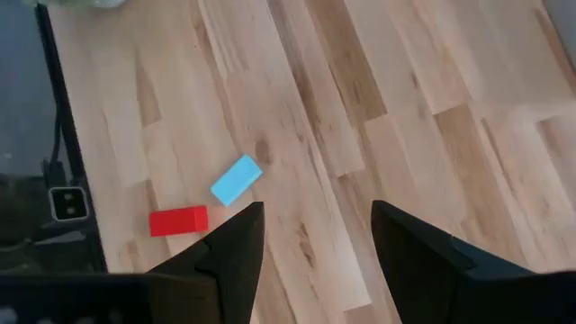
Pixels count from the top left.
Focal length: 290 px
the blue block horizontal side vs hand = left
